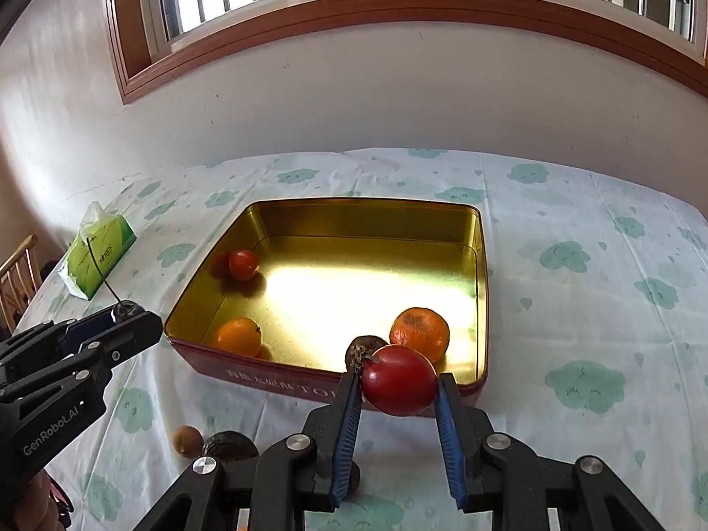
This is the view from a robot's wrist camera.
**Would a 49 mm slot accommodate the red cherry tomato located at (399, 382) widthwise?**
Yes

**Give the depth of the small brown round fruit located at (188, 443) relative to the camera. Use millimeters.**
167 mm

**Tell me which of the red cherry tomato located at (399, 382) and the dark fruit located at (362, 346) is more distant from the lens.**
The dark fruit

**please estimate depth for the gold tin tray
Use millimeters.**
298 mm

